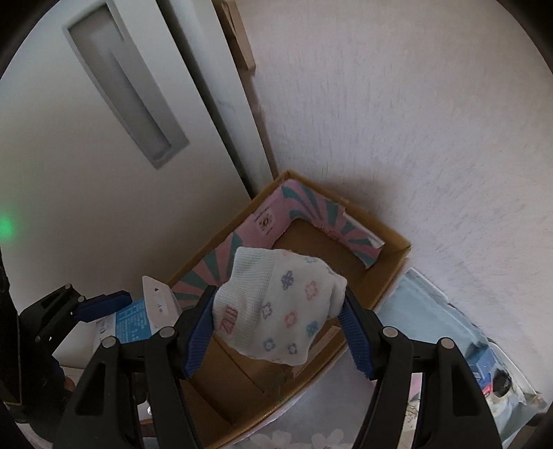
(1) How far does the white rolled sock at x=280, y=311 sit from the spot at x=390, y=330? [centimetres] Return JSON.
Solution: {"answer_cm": 4.9}
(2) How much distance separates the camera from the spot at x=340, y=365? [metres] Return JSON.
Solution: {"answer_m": 0.221}
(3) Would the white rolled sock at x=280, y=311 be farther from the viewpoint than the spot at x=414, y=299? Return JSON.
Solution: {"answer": false}
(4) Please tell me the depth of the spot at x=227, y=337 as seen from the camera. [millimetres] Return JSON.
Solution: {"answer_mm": 92}
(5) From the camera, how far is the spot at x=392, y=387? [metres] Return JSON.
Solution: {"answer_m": 0.043}
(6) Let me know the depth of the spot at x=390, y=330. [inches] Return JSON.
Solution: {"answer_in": 2.7}
